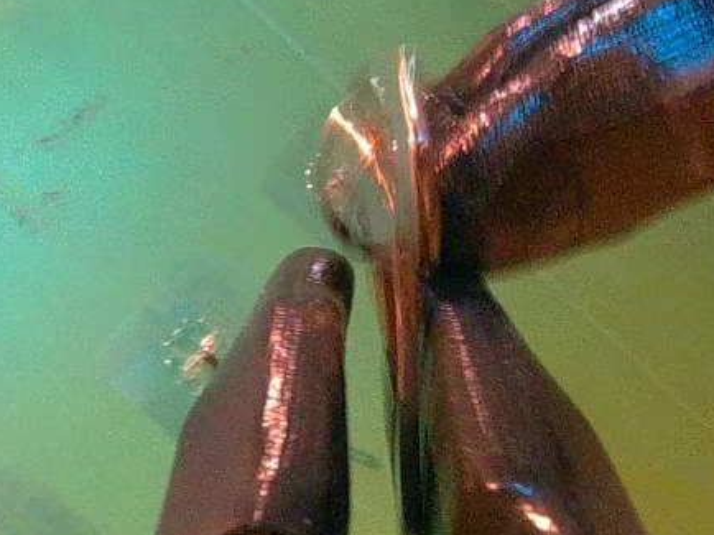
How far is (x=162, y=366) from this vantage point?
0.23m

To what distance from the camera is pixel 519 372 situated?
0.07m

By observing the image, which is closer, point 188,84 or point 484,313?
point 484,313

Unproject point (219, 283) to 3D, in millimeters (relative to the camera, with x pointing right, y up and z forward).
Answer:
(-52, -6, 249)

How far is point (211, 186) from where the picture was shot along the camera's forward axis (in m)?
0.26

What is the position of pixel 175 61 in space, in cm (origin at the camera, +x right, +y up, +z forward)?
(-7.6, 8.6, 26.9)

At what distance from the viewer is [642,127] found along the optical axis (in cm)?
8.2

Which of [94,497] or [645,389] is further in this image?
[645,389]

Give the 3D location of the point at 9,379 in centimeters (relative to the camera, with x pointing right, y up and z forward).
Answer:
(-11.2, -3.6, 21.0)

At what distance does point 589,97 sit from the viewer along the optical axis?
8.1cm

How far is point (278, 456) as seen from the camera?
0.06 metres

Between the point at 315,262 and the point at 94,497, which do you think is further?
the point at 94,497

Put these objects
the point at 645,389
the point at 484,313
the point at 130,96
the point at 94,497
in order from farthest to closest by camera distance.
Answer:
the point at 645,389, the point at 130,96, the point at 94,497, the point at 484,313

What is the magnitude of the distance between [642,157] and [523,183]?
1.5 centimetres

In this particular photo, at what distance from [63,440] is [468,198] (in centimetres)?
18.0

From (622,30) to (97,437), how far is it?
0.20 m

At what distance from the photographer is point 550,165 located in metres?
0.08

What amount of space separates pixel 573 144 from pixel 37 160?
20.9cm

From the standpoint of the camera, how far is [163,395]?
0.23 meters

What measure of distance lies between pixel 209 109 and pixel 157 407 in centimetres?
12.1

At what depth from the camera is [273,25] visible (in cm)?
29.7

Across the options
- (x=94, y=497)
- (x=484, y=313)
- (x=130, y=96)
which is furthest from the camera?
(x=130, y=96)
